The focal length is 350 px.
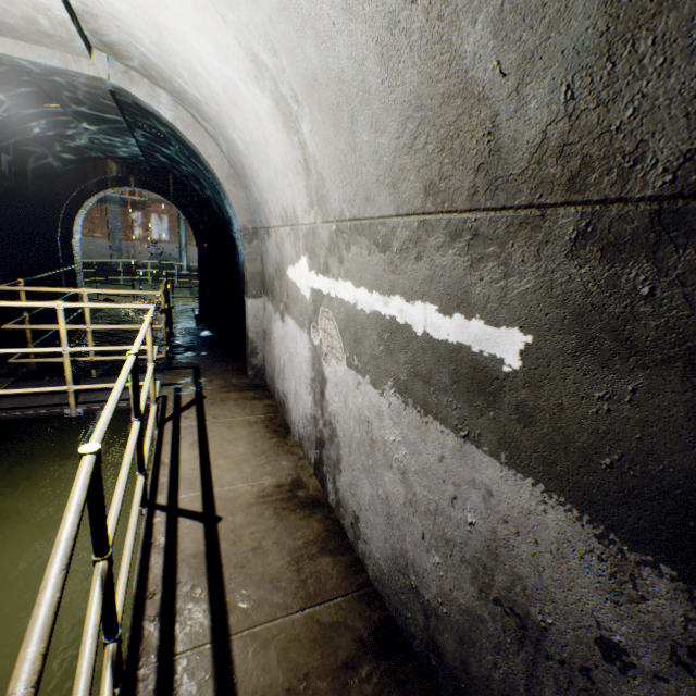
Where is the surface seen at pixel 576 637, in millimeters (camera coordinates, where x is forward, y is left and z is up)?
(1119, -736, -932)

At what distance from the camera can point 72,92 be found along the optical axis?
4.65 m

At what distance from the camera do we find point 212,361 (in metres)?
6.05

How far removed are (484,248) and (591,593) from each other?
45.5 inches

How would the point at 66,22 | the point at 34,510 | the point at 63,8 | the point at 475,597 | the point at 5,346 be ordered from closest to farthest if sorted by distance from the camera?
the point at 475,597, the point at 63,8, the point at 66,22, the point at 34,510, the point at 5,346

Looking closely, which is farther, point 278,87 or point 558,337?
point 278,87

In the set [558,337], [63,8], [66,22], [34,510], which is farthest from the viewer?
[34,510]

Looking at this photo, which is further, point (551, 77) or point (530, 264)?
point (530, 264)

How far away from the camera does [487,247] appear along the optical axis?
1.24m

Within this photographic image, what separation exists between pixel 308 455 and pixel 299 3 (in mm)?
3226

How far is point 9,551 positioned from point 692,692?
16.1ft

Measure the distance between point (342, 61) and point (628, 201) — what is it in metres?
1.34

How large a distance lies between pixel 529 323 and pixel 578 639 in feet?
3.37

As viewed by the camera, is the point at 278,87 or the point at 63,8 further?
the point at 63,8

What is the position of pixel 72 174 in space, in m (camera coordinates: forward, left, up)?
(9.14, 7.24, 4.56)

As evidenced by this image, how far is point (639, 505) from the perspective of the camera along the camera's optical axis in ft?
3.06

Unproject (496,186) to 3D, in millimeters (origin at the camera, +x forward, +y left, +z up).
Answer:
(1147, -489, 532)

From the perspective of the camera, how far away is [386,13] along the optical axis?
1206 millimetres

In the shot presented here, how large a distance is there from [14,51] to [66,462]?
4.64 metres

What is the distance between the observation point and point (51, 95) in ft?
15.8

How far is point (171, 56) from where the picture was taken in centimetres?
307

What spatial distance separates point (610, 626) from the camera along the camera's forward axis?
1.03 metres

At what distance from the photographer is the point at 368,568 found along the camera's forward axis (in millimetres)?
2332
